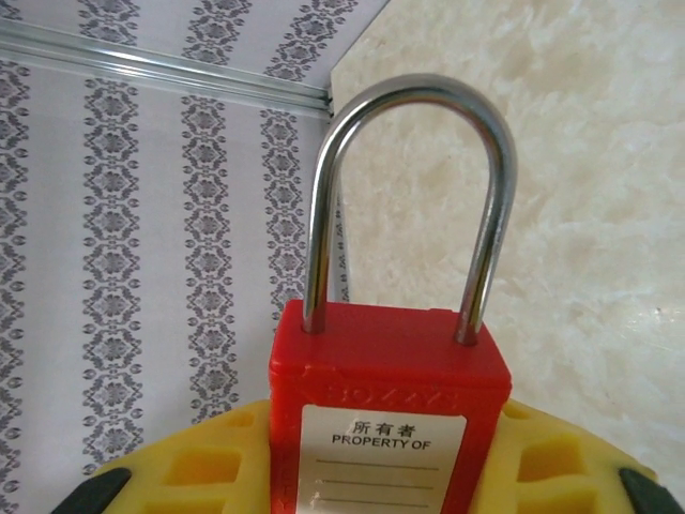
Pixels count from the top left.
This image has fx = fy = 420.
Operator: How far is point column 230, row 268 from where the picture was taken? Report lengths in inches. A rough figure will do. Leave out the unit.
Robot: 27
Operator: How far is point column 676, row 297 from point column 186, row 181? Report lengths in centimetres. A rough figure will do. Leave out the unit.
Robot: 63
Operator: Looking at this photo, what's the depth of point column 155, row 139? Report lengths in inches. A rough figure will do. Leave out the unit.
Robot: 26
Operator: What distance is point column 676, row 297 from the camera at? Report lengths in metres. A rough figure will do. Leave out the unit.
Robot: 0.29
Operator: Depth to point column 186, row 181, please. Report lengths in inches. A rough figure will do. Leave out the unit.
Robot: 26
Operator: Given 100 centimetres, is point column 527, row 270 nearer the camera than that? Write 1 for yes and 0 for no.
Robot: 1
